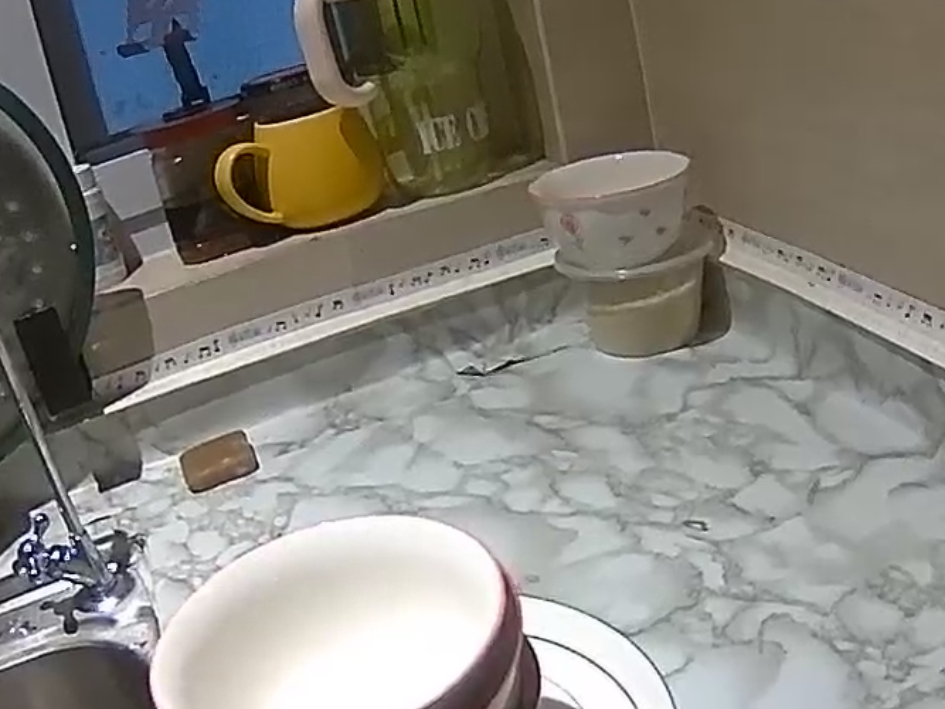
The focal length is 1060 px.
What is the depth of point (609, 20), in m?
0.743
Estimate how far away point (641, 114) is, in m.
0.786
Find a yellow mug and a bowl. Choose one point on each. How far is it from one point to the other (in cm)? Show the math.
Yellow mug: pixel (326, 177), depth ≈ 72.6 cm
Bowl: pixel (609, 209), depth ≈ 67.4 cm
Offset across the image ≈ 20.1 cm
Depth offset = 72.6 - 67.4 = 5.2 cm
Total distance = √(offset across the image² + depth offset²) = √(20.1² + 5.2²) = 20.8 cm
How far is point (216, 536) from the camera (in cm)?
64.1
